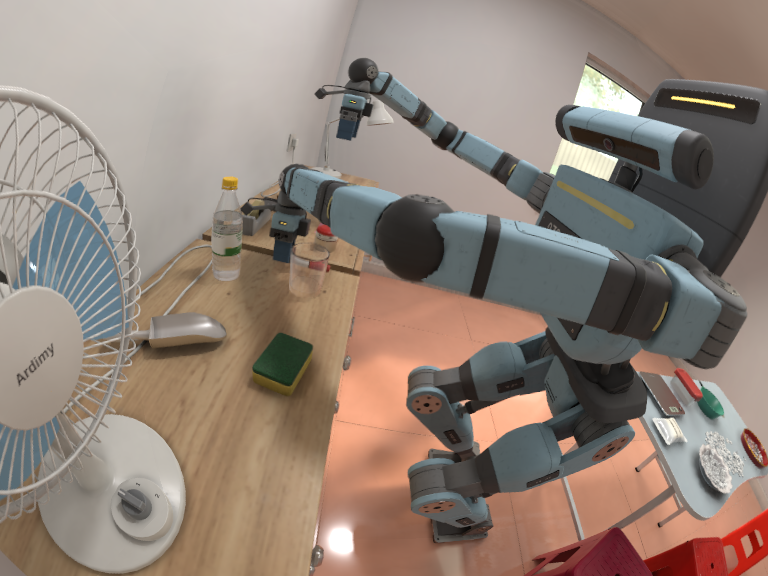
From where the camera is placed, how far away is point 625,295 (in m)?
0.274

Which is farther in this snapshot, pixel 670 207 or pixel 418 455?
pixel 418 455

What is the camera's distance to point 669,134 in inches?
11.65

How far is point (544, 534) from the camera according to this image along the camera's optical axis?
3.151 feet

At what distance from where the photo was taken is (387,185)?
2156mm

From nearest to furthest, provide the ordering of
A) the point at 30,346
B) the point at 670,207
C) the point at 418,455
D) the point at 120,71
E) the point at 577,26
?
the point at 30,346
the point at 120,71
the point at 670,207
the point at 418,455
the point at 577,26

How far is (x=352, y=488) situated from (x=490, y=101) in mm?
2310

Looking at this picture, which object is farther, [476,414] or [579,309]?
[476,414]

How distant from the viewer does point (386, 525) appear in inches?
37.06

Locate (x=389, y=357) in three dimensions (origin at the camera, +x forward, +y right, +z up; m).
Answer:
(1.744, 0.030, -0.385)

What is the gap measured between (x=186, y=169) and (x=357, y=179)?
45.98 inches

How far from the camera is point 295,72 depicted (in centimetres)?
105.3

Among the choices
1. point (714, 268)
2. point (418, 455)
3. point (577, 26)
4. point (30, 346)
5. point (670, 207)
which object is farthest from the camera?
point (577, 26)

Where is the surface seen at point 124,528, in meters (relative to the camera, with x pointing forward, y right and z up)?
(0.175, -0.256, -0.237)

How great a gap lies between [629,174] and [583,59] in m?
2.057

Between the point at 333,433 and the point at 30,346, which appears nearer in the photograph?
the point at 30,346

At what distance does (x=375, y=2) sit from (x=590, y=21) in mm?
1554

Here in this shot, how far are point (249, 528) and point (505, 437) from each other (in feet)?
1.983

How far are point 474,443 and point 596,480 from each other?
2.834 feet

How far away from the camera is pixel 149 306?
49.1cm

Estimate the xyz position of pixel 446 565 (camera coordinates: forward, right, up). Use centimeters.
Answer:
(82.9, 22.4, -99.7)

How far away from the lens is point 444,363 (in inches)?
71.32

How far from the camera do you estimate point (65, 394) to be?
111mm
